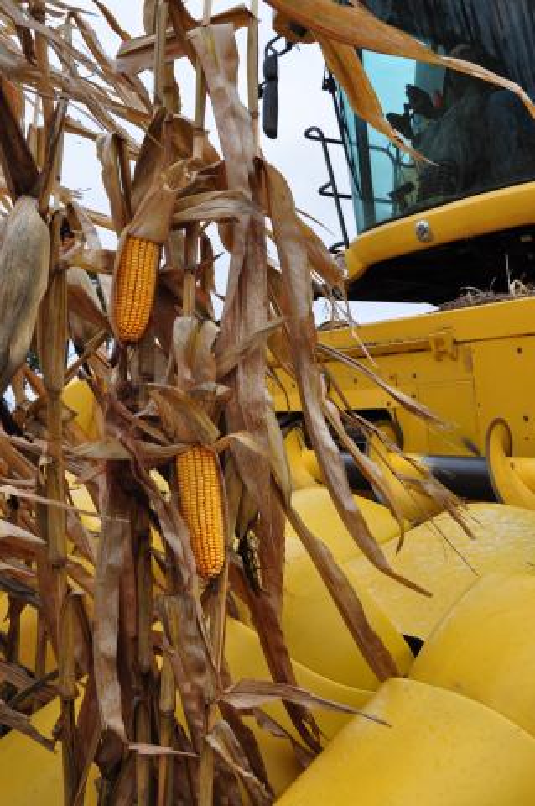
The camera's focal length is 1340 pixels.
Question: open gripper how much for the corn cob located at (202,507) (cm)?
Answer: 5.0 centimeters.

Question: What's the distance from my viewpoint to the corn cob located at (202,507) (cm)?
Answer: 163.6 centimeters.

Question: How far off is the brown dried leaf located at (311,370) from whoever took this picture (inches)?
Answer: 70.2 inches.

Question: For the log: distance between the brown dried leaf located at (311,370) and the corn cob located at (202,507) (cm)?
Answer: 26.5 centimeters.

